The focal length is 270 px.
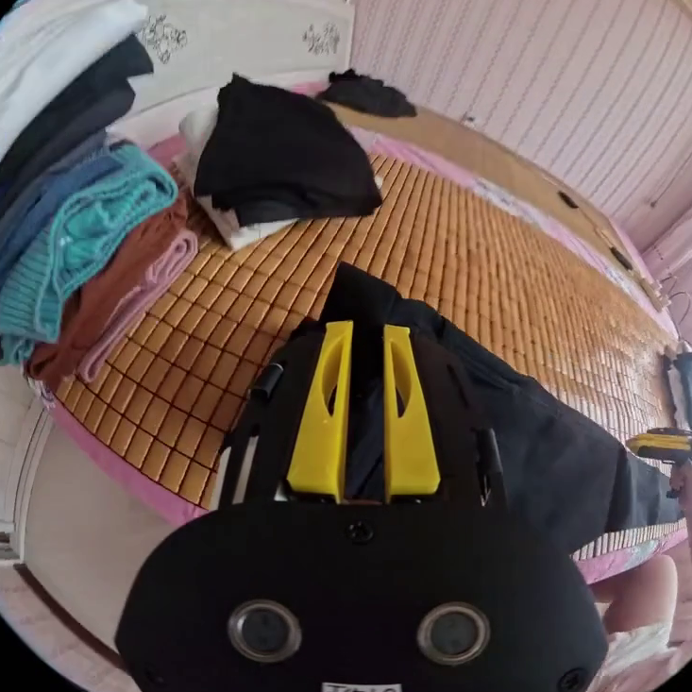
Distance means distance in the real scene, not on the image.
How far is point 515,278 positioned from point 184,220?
58.4cm

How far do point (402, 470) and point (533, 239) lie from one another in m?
0.791

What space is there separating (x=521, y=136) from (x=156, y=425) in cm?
204.9

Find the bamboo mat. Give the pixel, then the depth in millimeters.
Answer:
(481, 257), 462 millimeters

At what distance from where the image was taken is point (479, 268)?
44.5cm

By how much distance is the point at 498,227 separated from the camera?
55.9 centimetres

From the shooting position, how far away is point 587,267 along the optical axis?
0.607m

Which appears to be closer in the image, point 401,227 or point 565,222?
point 401,227

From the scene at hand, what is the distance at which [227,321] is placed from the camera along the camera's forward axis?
0.989ft

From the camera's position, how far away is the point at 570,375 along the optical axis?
379mm

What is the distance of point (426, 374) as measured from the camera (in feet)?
0.302

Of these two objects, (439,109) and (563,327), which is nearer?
(563,327)

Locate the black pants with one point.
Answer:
(536, 445)

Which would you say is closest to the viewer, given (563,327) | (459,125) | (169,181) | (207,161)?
(169,181)

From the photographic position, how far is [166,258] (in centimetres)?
29.2

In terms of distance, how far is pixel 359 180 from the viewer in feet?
1.037

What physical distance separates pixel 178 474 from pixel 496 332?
0.455 m

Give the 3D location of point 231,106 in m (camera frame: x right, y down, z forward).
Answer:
(-0.194, -0.373, 0.294)

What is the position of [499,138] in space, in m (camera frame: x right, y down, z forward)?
(0.945, -1.289, 1.155)
